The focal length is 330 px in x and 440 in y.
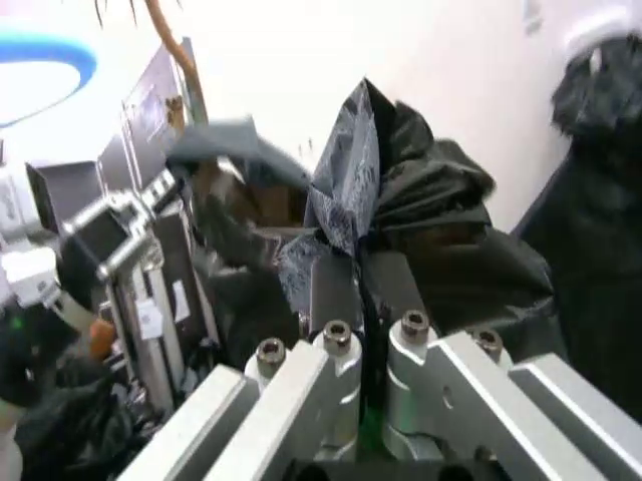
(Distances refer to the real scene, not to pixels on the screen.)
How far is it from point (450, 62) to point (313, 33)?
0.267m

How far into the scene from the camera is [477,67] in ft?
1.419

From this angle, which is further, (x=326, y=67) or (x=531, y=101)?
(x=326, y=67)

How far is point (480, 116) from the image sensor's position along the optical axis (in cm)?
44.1

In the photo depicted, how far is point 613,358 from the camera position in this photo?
36.5 cm

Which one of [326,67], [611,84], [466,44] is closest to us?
[611,84]

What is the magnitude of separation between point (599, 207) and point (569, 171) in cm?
4.1

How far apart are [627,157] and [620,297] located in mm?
113

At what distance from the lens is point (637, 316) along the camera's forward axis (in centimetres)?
34.5

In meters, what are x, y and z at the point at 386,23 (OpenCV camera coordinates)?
(0.108, -0.258, 0.506)

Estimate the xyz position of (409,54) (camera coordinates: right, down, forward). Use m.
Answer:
(0.140, -0.215, 0.491)

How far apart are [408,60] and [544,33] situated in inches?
6.88

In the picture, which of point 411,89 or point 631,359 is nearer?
point 631,359

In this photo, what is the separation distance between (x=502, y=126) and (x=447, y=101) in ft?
0.258

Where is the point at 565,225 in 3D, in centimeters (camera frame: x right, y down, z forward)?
(28.6, -1.5, 37.1)

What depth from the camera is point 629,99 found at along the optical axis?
310 millimetres

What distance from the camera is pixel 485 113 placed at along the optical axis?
437 mm

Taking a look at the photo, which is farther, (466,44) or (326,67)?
(326,67)

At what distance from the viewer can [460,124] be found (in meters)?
0.461

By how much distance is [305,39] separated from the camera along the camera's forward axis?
62.0cm

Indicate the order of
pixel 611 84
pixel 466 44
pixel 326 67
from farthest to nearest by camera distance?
1. pixel 326 67
2. pixel 466 44
3. pixel 611 84

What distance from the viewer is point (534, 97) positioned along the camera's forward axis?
0.396 meters

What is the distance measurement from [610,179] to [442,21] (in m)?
0.253
